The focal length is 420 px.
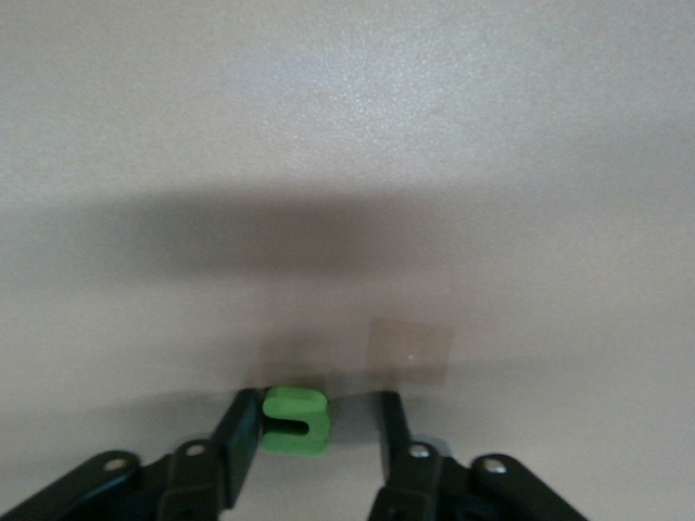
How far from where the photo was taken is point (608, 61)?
12.9 cm

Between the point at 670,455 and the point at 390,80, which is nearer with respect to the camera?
the point at 390,80

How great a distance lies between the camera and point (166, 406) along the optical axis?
15.5 centimetres

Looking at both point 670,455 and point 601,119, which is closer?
point 601,119

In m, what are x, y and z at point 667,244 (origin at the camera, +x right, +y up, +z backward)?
(0.108, 0.006, -0.142)

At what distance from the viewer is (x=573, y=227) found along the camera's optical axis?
14.1 centimetres

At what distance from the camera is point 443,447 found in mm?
159

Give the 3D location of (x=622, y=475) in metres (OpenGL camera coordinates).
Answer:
(0.106, -0.083, -0.162)

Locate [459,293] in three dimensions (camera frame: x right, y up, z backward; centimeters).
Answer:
(3.8, -1.1, -14.6)

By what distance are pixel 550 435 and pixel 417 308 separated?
2.87 inches

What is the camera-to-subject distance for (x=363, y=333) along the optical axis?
0.15 m

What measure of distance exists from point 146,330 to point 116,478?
0.185 feet

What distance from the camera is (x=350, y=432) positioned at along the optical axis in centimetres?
15.8

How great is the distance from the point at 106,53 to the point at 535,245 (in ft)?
0.49

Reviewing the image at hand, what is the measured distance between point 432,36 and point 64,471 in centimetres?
20.5

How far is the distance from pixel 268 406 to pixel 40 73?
0.427ft

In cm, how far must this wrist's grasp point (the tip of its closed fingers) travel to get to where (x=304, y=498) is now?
3.4

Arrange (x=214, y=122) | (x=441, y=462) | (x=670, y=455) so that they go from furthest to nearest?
(x=670, y=455), (x=214, y=122), (x=441, y=462)

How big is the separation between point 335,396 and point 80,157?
0.12 metres

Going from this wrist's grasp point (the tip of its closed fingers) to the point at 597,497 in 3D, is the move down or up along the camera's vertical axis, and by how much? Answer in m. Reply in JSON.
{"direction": "down", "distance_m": 0.033}

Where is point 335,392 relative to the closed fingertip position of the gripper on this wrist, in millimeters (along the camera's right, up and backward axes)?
(5, 12, 10)

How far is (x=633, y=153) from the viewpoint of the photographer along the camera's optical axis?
135mm

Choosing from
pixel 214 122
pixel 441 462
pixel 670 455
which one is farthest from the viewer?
pixel 670 455

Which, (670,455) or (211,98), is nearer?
(211,98)

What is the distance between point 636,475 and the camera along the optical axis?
0.531ft

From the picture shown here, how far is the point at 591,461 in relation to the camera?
16.1 cm

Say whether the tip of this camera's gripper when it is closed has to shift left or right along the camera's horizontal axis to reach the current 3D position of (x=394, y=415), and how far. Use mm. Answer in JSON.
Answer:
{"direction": "right", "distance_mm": 25}
